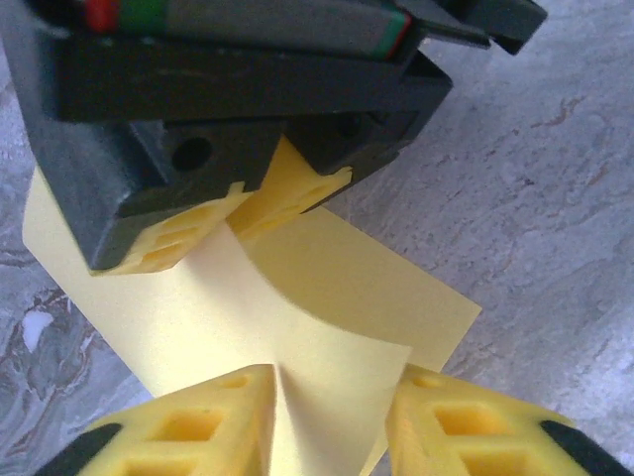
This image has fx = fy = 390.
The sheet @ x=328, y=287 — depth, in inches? 5.1
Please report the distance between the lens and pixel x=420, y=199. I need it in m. 0.129
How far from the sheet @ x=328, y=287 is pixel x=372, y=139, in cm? 6.5
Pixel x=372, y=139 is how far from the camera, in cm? 7.4
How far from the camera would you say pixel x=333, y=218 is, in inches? 5.4
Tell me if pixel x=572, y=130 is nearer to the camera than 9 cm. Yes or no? no
